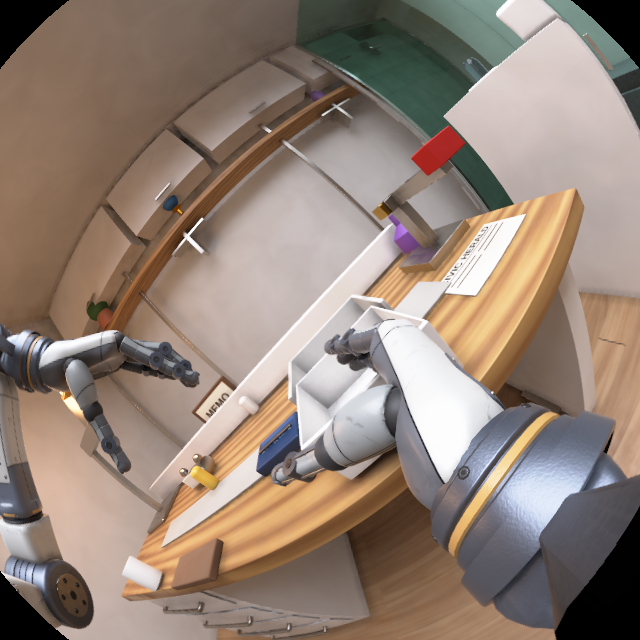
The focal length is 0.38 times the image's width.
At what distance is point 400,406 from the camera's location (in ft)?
0.281

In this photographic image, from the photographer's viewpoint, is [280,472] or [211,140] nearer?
[280,472]

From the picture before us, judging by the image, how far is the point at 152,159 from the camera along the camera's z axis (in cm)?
131.2

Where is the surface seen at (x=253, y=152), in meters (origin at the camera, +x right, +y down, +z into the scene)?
(-0.483, -1.218, 1.449)

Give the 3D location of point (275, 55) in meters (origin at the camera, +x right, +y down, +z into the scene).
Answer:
(-0.405, -2.409, 1.263)

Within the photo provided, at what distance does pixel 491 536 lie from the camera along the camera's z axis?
0.030 metres

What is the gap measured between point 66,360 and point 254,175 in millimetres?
2066

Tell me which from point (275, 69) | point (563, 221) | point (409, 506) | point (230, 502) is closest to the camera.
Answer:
point (563, 221)

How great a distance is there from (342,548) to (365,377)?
3.253 ft

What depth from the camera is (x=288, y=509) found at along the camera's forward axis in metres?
0.271

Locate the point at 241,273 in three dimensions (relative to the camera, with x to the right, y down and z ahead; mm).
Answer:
(-625, -370, 1862)

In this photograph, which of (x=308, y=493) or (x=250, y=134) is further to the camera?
(x=250, y=134)

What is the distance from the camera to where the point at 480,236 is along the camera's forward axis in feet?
1.306

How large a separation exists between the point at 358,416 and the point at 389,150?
8.109ft

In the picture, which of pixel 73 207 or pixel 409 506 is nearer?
pixel 409 506

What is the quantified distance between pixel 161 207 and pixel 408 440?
201.4 centimetres

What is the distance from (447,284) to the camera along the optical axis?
383 millimetres

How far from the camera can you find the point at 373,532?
0.784 meters

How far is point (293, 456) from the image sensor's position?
13.2cm

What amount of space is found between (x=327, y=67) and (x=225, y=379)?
8.122 ft

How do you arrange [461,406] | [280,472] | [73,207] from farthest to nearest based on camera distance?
[73,207]
[280,472]
[461,406]

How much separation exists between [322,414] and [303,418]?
7.2 cm

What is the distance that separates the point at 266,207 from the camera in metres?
1.811
